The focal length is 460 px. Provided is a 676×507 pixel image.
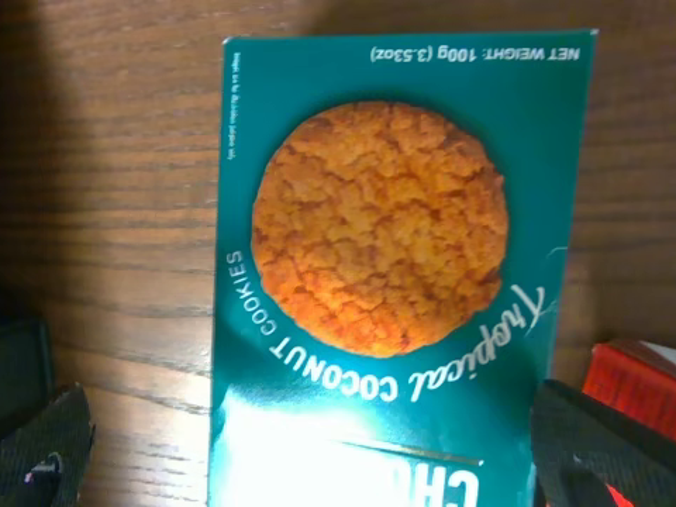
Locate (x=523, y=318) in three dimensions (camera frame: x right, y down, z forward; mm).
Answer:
(37, 13, 95)

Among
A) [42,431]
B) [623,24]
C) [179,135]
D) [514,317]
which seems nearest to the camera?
[42,431]

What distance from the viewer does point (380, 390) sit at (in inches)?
4.01

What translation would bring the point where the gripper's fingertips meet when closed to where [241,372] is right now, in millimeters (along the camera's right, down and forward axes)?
(-16, -6, 14)

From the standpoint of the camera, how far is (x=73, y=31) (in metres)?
0.155

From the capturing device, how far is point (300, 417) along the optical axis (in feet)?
0.349

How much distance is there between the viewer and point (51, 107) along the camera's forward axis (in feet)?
0.525

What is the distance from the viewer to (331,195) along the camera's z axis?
0.326 ft

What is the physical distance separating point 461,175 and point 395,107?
0.020 meters

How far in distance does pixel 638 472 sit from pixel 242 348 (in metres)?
0.077

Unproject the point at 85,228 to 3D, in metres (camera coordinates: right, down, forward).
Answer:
(-0.094, -0.009, 0.163)

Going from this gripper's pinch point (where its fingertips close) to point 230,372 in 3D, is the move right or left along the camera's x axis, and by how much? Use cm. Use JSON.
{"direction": "left", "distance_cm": 1.9}

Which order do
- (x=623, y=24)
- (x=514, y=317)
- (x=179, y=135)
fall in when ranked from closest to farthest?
1. (x=514, y=317)
2. (x=623, y=24)
3. (x=179, y=135)

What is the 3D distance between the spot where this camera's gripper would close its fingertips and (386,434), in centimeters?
2.0

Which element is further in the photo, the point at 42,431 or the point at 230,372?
the point at 230,372

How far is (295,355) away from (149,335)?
82 millimetres

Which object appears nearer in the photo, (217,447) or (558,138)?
(558,138)

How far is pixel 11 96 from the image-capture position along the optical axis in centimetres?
16.3

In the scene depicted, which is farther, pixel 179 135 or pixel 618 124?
pixel 179 135

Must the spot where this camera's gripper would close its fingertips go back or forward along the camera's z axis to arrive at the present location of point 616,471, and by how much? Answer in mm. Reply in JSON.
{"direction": "back", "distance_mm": 21}

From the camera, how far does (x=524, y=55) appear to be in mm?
92

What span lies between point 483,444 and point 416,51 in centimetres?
8.3

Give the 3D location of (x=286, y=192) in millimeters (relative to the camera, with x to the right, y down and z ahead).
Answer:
(-12, -14, 102)

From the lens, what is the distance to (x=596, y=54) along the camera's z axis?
12.5cm

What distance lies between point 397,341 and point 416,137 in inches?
1.70

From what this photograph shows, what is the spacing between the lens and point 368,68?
0.097m

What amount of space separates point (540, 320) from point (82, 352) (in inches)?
6.32
